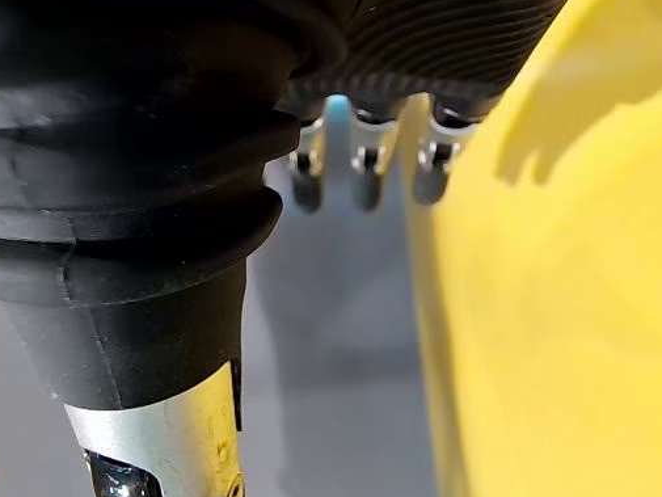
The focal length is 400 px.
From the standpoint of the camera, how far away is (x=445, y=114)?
0.468 ft

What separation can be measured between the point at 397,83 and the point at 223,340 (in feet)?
0.230

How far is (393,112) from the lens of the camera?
14.8 centimetres

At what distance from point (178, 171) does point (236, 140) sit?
0.034ft

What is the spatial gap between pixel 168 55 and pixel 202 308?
0.041 m

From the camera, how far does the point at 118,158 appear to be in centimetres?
4.5

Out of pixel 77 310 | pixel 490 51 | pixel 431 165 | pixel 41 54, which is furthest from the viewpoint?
pixel 431 165

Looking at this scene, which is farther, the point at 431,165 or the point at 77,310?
the point at 431,165

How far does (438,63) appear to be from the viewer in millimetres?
88

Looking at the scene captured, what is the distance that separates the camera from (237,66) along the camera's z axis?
2.12 inches

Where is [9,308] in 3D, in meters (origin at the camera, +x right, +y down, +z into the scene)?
(-0.052, 0.010, 0.062)

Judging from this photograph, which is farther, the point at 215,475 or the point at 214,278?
the point at 215,475

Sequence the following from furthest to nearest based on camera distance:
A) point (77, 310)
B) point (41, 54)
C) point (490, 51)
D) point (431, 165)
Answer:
1. point (431, 165)
2. point (490, 51)
3. point (77, 310)
4. point (41, 54)

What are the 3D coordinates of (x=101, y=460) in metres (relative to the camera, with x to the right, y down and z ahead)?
(-0.049, 0.045, 0.081)

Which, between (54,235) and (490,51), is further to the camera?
(490,51)

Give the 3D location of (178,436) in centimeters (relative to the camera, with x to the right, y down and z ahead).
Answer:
(-3.2, 4.0, 8.3)

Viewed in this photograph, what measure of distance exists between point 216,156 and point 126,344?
3.8 cm

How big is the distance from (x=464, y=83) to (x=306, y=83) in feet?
0.122

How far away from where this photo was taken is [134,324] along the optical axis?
65mm

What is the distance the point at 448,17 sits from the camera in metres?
0.075

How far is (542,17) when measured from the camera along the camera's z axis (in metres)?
0.082

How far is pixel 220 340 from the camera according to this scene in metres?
0.077

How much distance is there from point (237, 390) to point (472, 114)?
0.363ft
